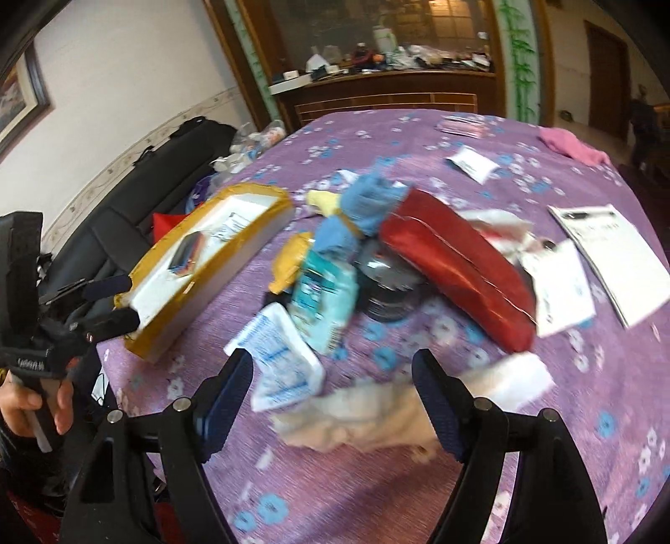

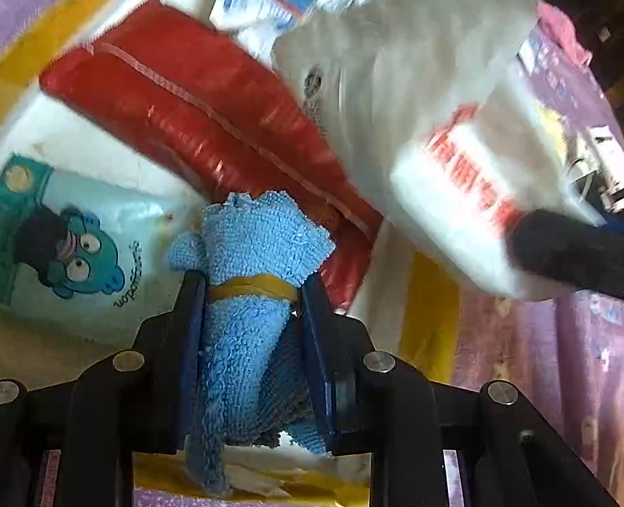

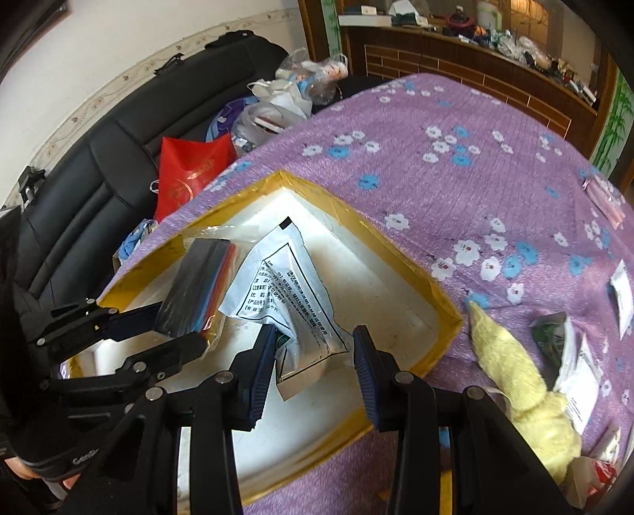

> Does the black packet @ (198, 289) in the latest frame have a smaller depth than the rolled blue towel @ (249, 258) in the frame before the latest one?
No
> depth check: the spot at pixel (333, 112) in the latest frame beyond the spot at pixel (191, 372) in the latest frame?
Yes
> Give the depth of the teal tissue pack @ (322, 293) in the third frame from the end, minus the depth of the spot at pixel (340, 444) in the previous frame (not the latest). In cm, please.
11.9 cm
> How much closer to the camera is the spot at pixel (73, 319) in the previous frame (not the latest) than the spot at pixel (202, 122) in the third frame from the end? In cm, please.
104.9 cm
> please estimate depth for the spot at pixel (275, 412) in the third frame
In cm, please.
13.7 cm
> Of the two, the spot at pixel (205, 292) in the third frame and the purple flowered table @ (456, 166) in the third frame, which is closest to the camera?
The spot at pixel (205, 292) in the third frame
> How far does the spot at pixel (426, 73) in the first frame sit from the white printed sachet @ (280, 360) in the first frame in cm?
121.5 cm
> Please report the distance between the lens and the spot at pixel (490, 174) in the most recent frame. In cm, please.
21.3 cm
